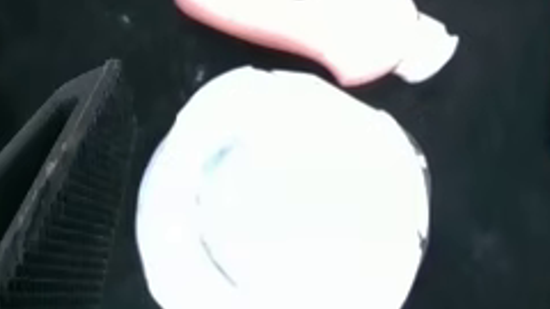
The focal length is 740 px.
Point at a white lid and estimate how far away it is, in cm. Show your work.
Position in the image: (434, 42)
Edges: (416, 80), (440, 23)
Span in the image = √((440 − 416)² + (80 − 23)²) = 62 px
Physical span ≈ 2.7 cm
Depth = focal length × physical span / span in the image = 740 × 2.7 / 62 = 32.2 cm
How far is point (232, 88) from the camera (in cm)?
25.5
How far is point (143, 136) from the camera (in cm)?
27.5
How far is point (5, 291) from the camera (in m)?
0.077
